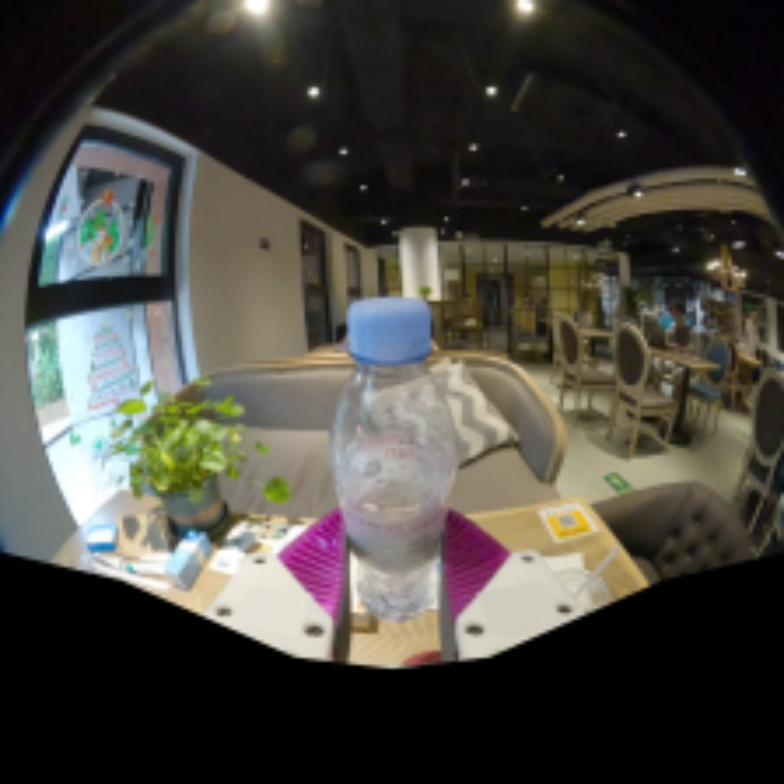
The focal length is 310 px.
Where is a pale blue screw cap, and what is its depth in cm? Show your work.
Position in the image: (390, 330)
Edge pixels: (388, 299), (388, 365)
Size in the image = 365 − 299 = 66 px
Physical size ≈ 1.8 cm
Depth = focal length × physical size / size in the image = 310 × 1.8 / 66 = 8.5 cm
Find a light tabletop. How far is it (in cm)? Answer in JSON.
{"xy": [621, 572], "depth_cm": 30.2}
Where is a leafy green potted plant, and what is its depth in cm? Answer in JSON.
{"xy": [169, 449], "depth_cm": 38.5}
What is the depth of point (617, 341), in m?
1.845
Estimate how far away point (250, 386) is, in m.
1.454
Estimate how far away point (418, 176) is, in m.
3.454
